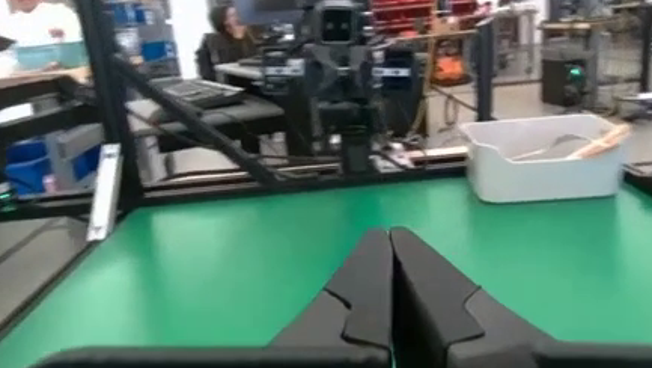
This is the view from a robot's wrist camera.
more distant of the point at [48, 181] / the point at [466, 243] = point at [48, 181]
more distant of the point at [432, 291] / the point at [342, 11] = point at [342, 11]
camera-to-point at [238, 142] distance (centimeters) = 118
